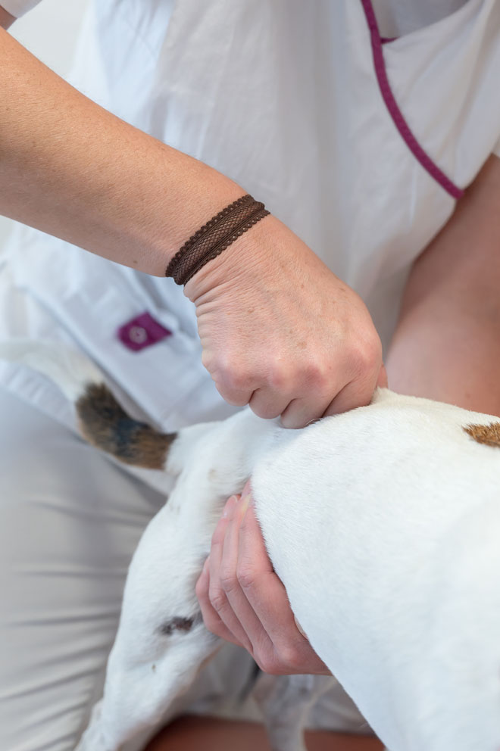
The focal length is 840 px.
Input: What width must the gripper clear to close on the braided brown bracelet at pixel (215, 238)? Tell me briefly.
Output: roughly 16 mm
Input: Please, the length of the braided brown bracelet at pixel (215, 238)? Tell me briefly.
Output: Looks like 60 mm.
Input: Give me the range from the camera to the braided brown bracelet at pixel (215, 238). Tell me briefly.
Output: Maybe 417 mm.
